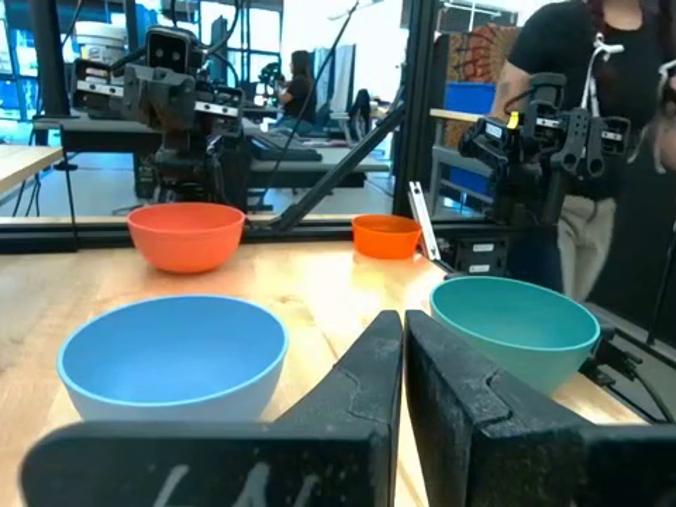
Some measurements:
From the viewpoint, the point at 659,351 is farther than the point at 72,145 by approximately 122.7 cm.
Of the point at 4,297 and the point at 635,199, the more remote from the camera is the point at 635,199.
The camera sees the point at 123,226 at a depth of 74.9 cm.
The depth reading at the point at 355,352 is 8.2 cm.
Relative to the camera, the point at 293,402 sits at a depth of 36.8 cm.
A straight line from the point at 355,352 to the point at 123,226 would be 75.4 cm long.
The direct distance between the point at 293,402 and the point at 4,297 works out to 36.8 cm.
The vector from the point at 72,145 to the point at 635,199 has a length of 253.7 cm.
